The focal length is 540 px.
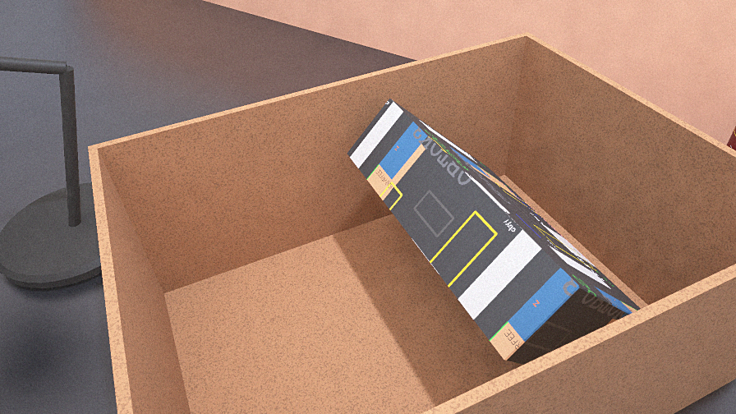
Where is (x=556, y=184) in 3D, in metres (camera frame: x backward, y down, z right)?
(-0.538, -0.023, 0.189)

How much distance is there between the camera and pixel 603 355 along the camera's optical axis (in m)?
0.266

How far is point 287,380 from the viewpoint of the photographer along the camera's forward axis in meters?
0.433

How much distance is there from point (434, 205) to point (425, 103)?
0.158m

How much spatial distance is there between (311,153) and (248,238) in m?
0.105

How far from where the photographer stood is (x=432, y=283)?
0.502 m

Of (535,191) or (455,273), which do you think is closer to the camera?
(455,273)

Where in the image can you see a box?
(485,240)

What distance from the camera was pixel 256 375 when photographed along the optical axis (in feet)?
1.437

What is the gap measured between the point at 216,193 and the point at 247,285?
99 millimetres

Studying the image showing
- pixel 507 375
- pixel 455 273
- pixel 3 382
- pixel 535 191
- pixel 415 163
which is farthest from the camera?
pixel 535 191

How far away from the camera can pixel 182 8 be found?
107.0 centimetres

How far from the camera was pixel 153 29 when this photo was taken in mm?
995

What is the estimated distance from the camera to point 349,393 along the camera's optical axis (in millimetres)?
423

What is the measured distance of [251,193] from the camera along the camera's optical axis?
483 mm

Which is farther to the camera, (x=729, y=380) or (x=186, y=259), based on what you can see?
(x=186, y=259)

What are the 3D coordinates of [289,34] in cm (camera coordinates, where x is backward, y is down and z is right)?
(-95.3, -30.7, -13.9)

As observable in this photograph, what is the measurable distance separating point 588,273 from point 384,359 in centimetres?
17.6
